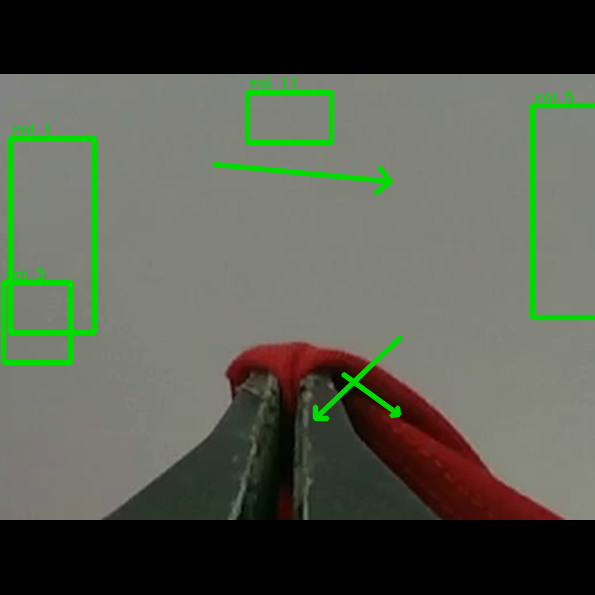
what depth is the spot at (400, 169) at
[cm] Approximately 71.2 centimeters
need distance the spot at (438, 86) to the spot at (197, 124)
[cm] Approximately 19.5 centimeters
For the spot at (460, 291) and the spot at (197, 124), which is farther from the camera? The spot at (460, 291)
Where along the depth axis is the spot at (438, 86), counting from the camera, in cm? Approximately 69.7 centimeters
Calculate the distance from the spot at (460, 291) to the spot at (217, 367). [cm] Approximately 22.0 centimeters
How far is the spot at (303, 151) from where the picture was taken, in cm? Approximately 68.6 centimeters
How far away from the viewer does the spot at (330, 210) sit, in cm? Approximately 70.8 centimeters
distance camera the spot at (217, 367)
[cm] Approximately 72.8 centimeters
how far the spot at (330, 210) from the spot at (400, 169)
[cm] Approximately 6.6 centimeters
